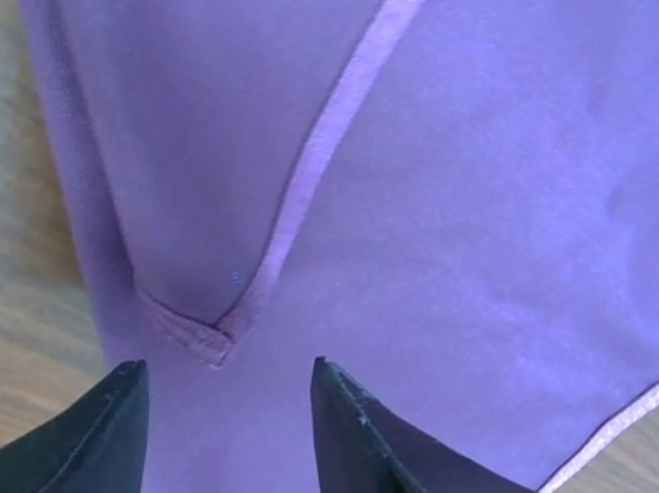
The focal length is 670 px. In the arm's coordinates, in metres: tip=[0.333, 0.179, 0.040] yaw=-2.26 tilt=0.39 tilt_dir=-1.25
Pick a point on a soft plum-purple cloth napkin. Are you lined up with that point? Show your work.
Soft plum-purple cloth napkin: pixel (420, 129)
Spot straight below the gripper: (209, 315)
Offset right in the image ≈ 0.052 m
Offset up in the image ≈ 0.044 m
Image right, in the arm's axes = (cos(yaw), sin(yaw)) = (cos(-2.26), sin(-2.26)) = (-0.636, -0.772)
Image up, in the arm's axes = (-sin(yaw), cos(yaw)) = (0.772, -0.636)
Move = offset right * image right + offset up * image up = 0.052 * (-0.636, -0.772) + 0.044 * (0.772, -0.636) = (0.001, -0.068) m
Goal = tip + move = (0.333, 0.179) + (0.001, -0.068) = (0.334, 0.111) m
Distance to move = sqrt(0.001^2 + (-0.068)^2) = 0.068 m
Lined up (within 0.02 m)? 0.068 >= 0.02, so no
